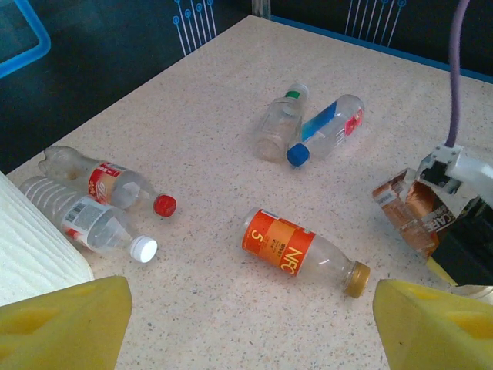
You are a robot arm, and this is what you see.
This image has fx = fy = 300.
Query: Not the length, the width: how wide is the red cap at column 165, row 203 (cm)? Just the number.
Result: 2.9
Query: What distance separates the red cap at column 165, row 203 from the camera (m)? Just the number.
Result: 0.415
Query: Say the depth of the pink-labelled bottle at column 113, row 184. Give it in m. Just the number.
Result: 0.423
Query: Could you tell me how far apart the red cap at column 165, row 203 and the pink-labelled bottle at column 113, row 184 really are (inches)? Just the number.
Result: 3.2
